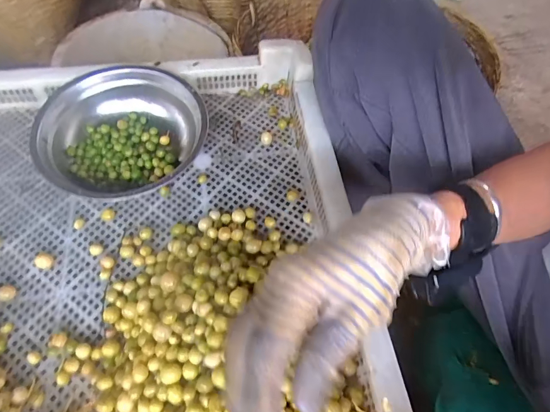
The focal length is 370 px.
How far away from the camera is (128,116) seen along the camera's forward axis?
470mm

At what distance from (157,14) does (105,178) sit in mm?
527

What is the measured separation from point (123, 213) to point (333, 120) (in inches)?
10.04

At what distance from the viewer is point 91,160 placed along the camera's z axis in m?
0.44

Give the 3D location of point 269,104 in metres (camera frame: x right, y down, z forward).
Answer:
(-0.008, -0.137, 0.505)

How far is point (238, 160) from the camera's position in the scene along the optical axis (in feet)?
1.50

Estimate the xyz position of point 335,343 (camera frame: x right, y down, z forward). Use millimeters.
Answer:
(34, 77, 210)

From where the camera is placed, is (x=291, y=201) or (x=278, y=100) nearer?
(x=291, y=201)

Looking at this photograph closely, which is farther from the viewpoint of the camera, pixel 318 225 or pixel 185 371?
pixel 318 225

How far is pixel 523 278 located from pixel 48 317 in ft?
1.52

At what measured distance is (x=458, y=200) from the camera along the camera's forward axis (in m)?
0.28

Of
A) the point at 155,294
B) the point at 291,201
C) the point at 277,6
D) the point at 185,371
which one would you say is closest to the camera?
the point at 185,371

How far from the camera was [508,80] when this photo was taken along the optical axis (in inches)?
39.02

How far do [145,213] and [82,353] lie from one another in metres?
0.15

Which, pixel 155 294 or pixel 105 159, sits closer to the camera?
pixel 155 294

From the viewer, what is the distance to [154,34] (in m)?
0.81

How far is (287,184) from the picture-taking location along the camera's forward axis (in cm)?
43.9

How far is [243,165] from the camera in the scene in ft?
1.49

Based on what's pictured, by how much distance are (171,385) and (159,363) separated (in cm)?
2.8

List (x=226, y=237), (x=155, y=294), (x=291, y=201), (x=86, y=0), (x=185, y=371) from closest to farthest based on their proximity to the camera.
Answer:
(x=185, y=371)
(x=155, y=294)
(x=226, y=237)
(x=291, y=201)
(x=86, y=0)

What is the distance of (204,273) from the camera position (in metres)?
0.35

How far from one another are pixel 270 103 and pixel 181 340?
0.33 metres

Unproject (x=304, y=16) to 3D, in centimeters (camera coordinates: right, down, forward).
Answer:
(7.5, -47.5, 93.6)
